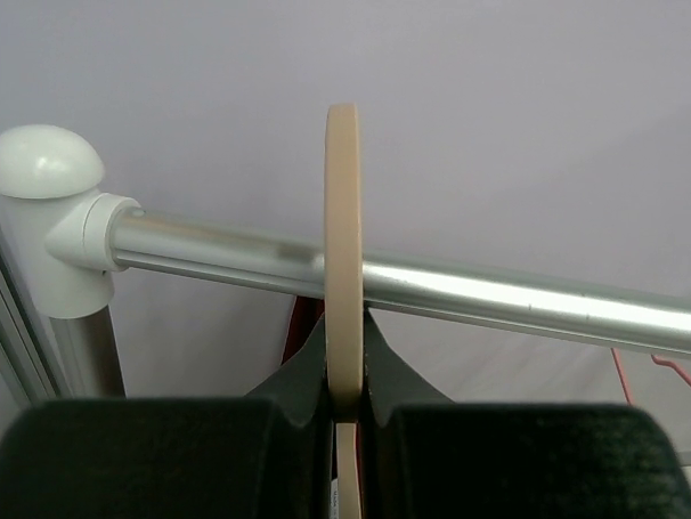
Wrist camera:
From where the picture was taken, pixel column 679, row 334 is about 132 mm away.
Measured from the camera, pixel column 466, row 140 is 358 mm away.
The Euclidean distance from pixel column 466, row 140 to pixel column 656, row 92 measures 159 mm.
Pixel column 587, row 253 is farther from the camera than pixel column 306, row 138 by 105 mm.
